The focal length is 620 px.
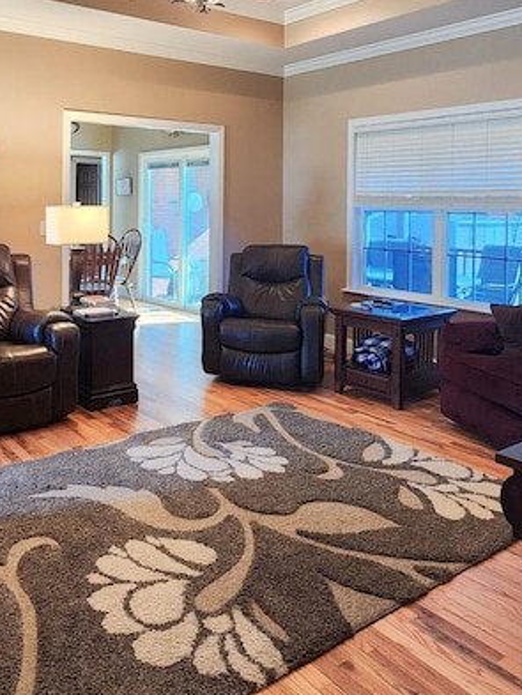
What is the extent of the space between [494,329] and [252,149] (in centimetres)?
288

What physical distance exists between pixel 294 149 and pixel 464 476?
12.2 feet

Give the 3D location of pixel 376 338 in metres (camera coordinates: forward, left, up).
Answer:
(4.84, -0.80, 0.14)

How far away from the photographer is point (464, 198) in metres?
4.97

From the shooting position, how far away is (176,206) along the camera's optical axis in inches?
313

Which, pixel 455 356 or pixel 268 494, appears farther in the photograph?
pixel 455 356

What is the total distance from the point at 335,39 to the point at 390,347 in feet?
8.32

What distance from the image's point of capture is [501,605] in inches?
98.6

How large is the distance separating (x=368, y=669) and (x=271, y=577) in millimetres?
449

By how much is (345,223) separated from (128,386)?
264cm

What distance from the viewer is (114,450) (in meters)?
3.48

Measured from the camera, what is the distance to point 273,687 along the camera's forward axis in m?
2.03

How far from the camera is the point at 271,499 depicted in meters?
3.03

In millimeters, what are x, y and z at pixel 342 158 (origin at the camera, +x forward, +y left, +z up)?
(5687, -737, 1794)

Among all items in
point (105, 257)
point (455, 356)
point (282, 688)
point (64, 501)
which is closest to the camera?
point (282, 688)

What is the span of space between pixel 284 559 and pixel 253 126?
4.40 m

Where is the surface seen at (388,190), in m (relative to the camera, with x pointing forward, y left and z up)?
(5.41, -1.07, 1.41)

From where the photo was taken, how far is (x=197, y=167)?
7519 mm

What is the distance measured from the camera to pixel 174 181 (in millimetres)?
7903

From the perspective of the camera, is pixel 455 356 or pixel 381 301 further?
pixel 381 301

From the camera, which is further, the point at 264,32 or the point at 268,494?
the point at 264,32

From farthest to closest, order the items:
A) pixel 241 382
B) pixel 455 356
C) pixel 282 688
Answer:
1. pixel 241 382
2. pixel 455 356
3. pixel 282 688

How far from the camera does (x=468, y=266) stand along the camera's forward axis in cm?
514
